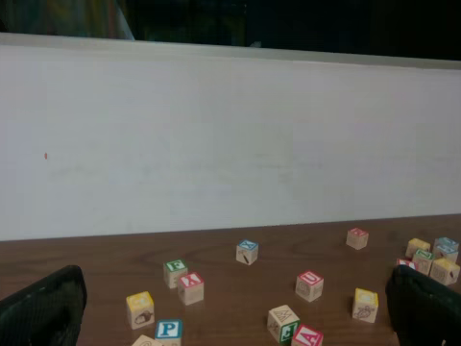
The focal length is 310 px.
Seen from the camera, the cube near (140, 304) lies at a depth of 41.0 centimeters.
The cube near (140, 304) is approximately 3.2 centimeters in width.
